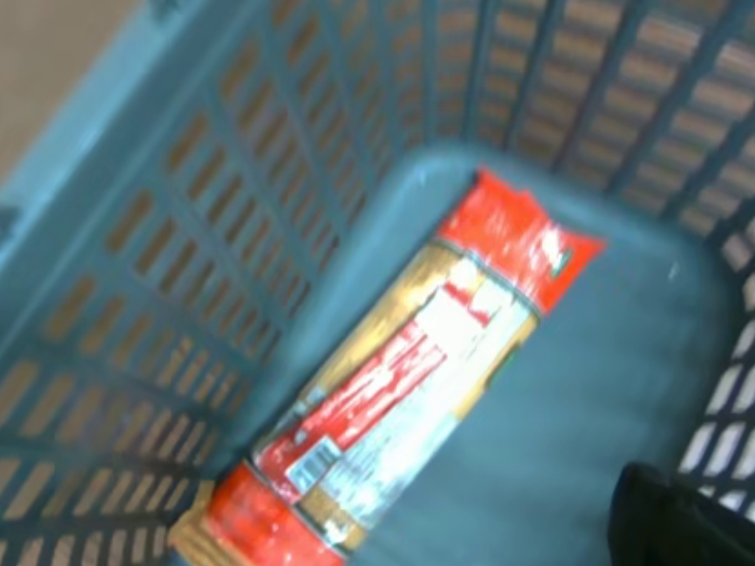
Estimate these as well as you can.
1. distance from fingertips to the basket located at x=119, y=313, in centimeters? Round it. Tell me briefly.
I'd put it at 15 cm.
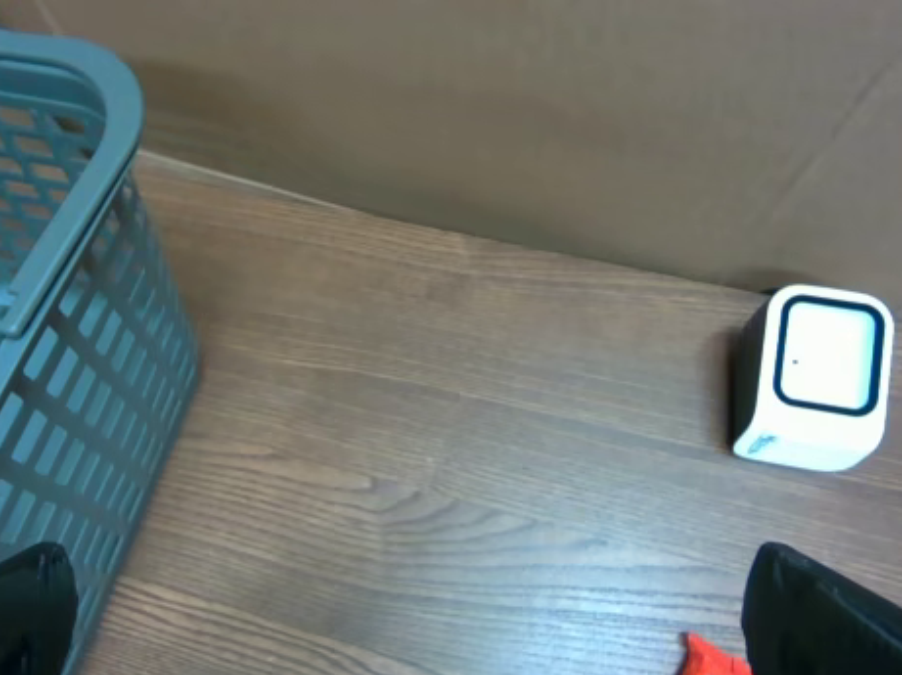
2. distance from fingertips to the small red packet located at x=713, y=664, in centimeters? Round it. Tell me briefly.
I'd put it at 45 cm.
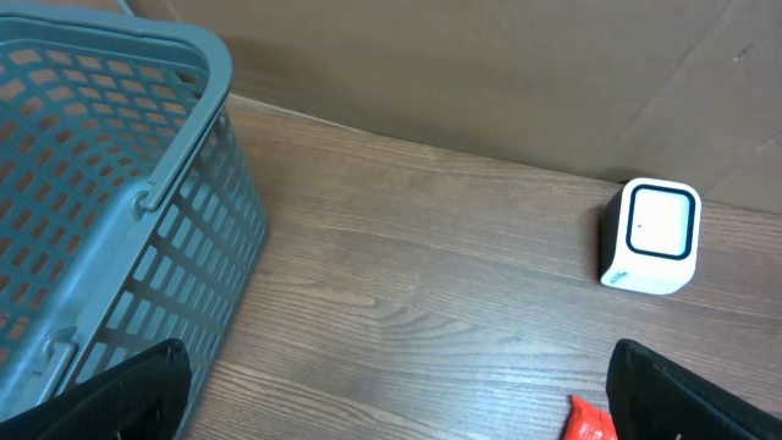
3. distance from fingertips to the teal-grey basket located at x=135, y=214, in centimeters? Round it. Tell me briefly.
I'd put it at 26 cm.
